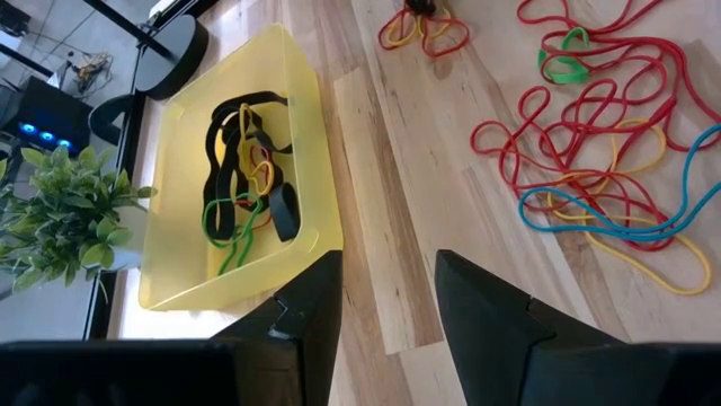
Camera view: the translucent yellow bin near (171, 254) left or right of the gripper?
left
How far forward, along the gripper's axis, is the translucent yellow bin from the tips of the jaws in cm? Digits only.
22.7
